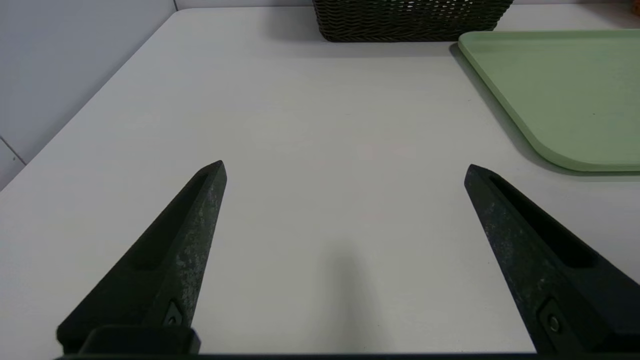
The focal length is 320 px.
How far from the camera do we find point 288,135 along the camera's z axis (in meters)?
0.288

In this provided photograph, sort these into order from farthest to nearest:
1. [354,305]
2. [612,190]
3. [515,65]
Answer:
[515,65] > [612,190] > [354,305]

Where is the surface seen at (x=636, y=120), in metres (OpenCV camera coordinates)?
(0.289, -0.056, 0.292)

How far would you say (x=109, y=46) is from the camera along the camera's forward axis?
385mm

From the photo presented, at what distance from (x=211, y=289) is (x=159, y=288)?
0.125 meters

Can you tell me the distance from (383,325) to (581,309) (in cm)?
11.4

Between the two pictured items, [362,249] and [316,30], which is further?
[316,30]

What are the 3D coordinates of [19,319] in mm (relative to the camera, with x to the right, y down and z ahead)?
(-163, 75, 174)

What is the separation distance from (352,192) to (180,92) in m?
0.230

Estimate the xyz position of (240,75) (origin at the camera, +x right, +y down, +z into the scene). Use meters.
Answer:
(-0.092, -0.123, 0.373)

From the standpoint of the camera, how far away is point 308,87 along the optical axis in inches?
13.73

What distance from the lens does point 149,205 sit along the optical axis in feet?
0.760

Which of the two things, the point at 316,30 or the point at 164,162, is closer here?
the point at 164,162

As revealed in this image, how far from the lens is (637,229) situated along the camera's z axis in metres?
0.208

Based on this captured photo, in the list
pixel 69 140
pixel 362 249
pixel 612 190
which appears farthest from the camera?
pixel 69 140

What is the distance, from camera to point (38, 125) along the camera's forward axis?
0.285 metres

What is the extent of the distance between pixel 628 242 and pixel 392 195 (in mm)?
149

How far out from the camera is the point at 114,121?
0.309 metres

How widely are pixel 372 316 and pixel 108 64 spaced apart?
0.414 meters

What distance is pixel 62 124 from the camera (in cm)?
31.4

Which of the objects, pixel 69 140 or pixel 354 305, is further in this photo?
pixel 69 140

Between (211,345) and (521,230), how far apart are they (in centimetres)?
15.1

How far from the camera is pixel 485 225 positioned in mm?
109
